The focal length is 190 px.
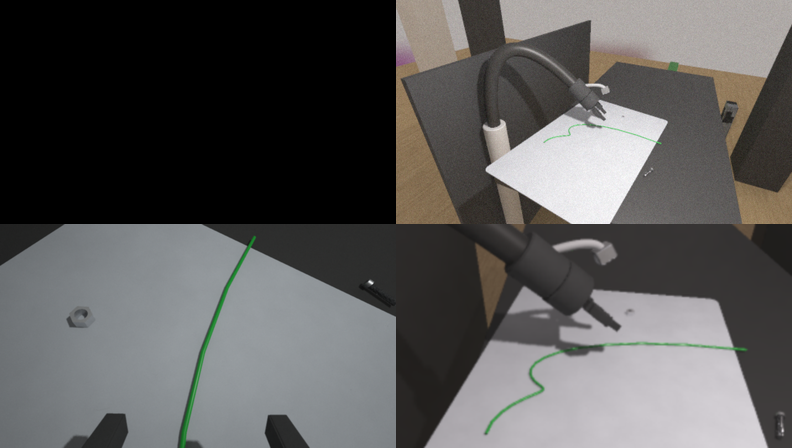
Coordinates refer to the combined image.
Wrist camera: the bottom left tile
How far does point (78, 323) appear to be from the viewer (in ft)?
0.521

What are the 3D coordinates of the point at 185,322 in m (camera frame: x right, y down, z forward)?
(-0.013, -0.014, 0.184)

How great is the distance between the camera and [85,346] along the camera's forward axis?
0.515ft

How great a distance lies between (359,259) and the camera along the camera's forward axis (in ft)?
0.954

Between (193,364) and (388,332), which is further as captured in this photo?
(388,332)

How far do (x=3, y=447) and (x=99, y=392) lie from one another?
61 mm

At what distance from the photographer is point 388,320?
0.772 feet

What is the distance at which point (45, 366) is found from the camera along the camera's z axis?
145mm

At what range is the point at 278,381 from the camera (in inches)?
6.81

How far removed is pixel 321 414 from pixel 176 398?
13.0 cm

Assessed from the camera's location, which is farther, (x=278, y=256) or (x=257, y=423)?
(x=278, y=256)

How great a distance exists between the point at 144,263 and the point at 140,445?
178 millimetres

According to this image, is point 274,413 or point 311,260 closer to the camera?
point 274,413

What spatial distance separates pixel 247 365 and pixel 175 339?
0.233 feet

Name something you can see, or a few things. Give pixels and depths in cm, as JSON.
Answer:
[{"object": "nut", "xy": [79, 312], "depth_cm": 16.5}]

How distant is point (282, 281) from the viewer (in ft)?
0.768

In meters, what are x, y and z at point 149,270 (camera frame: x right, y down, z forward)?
(-0.054, -0.072, 0.205)

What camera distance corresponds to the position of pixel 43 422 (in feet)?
0.424
